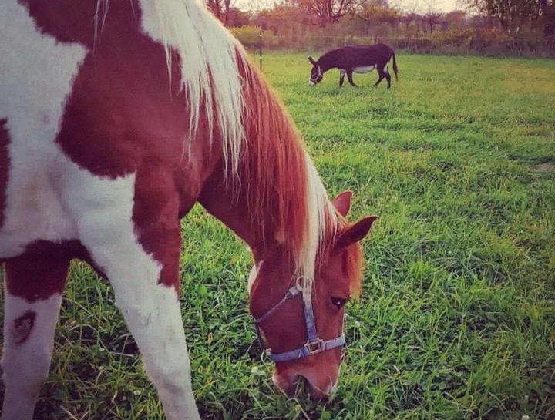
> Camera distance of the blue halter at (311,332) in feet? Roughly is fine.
I'd estimate 7 feet.
